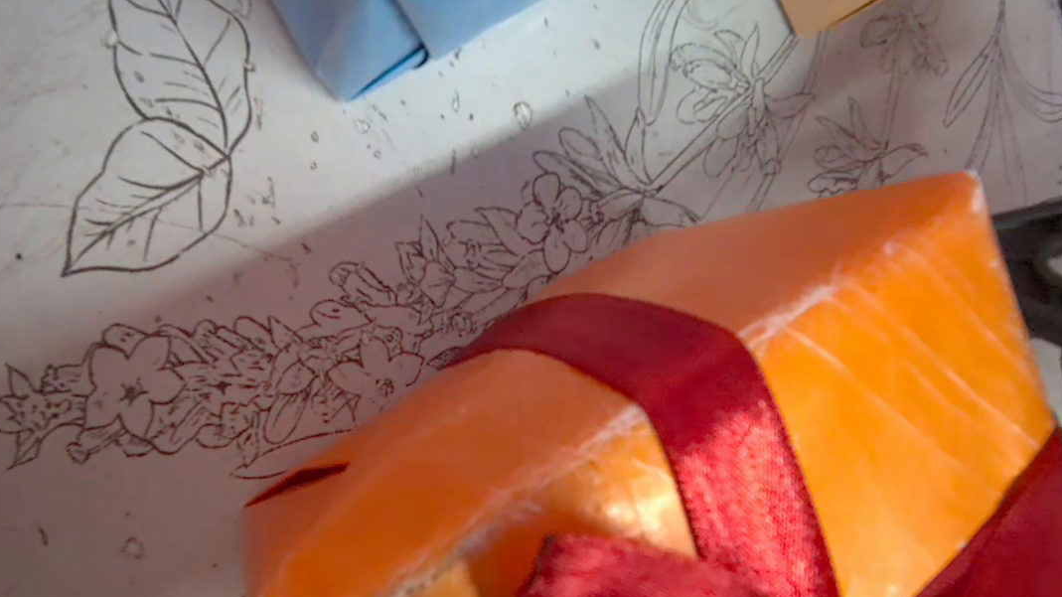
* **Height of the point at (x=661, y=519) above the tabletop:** 8.3 centimetres
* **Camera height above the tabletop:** 15.7 centimetres
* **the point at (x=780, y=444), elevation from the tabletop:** 8.4 centimetres
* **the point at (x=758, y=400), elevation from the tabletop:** 8.3 centimetres
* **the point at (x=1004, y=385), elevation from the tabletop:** 8.2 centimetres
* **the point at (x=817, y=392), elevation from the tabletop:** 8.3 centimetres
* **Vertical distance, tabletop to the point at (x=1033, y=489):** 8.4 centimetres
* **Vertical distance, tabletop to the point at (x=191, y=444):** 0.0 centimetres
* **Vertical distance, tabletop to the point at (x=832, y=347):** 8.2 centimetres
